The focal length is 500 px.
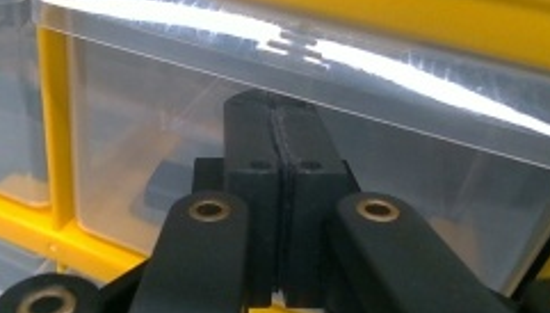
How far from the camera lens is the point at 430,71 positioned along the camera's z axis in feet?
0.29

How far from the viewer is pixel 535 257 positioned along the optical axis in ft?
0.31

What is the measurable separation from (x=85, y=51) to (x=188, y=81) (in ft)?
0.12

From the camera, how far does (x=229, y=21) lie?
0.09 metres

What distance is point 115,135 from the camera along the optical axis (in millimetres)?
116

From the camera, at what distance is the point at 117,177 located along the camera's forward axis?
120 millimetres

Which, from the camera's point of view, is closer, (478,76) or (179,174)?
(478,76)

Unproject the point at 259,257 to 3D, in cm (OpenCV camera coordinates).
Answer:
(-0.3, 1.7, 8.6)

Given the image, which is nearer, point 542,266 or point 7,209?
point 542,266

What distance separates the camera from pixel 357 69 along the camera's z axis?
0.287 feet

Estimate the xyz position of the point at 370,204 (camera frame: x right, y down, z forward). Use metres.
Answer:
(0.015, 0.007, 0.079)

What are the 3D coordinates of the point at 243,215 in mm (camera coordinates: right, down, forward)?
(-5, 9, 74)

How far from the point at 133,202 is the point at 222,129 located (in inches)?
1.42

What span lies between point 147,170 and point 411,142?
5.8cm

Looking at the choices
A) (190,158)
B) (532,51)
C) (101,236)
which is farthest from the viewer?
(101,236)

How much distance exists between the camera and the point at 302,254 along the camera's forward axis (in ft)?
0.28

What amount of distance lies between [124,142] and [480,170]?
74 millimetres

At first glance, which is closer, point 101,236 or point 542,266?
point 542,266

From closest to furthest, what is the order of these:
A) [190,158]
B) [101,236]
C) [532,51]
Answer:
1. [532,51]
2. [190,158]
3. [101,236]

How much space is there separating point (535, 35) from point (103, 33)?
79 mm

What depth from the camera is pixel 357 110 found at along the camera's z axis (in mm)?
78

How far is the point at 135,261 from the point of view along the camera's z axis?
135 millimetres

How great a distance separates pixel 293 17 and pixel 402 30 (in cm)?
1.9
